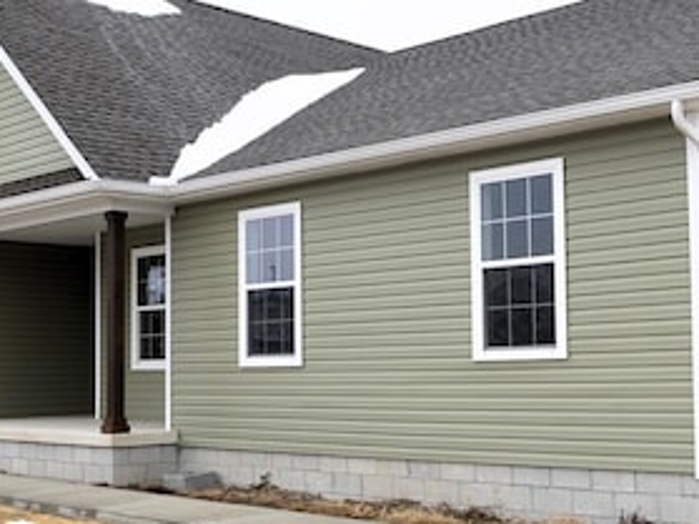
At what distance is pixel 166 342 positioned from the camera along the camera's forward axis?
13.0 metres

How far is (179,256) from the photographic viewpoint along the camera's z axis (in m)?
12.9

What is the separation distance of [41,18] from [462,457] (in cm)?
829

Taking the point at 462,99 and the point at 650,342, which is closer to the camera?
the point at 650,342

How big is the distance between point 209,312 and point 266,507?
253 cm

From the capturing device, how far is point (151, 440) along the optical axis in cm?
1254

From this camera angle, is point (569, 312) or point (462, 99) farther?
point (462, 99)

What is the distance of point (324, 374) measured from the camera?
11229mm

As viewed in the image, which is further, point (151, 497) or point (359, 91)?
point (359, 91)

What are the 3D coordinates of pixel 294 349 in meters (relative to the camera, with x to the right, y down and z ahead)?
(-0.50, 0.80, 11.57)

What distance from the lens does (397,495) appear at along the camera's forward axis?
10498 mm

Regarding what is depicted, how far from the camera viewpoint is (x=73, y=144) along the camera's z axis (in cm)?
1247

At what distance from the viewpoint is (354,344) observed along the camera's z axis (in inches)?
431

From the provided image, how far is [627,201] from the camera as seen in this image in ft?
29.1

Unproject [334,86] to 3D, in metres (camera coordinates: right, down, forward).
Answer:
(-0.18, -2.16, 15.39)

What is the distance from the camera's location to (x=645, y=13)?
38.7ft

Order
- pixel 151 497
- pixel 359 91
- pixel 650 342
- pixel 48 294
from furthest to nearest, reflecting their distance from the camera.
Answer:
pixel 48 294
pixel 359 91
pixel 151 497
pixel 650 342

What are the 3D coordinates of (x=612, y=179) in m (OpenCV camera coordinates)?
(1.91, -0.60, 8.99)

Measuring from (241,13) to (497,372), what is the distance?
11.4 m

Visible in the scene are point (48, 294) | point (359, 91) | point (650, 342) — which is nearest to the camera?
point (650, 342)

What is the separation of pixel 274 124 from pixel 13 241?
4470 millimetres

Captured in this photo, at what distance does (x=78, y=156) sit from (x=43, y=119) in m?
1.25

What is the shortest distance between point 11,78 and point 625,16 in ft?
22.8
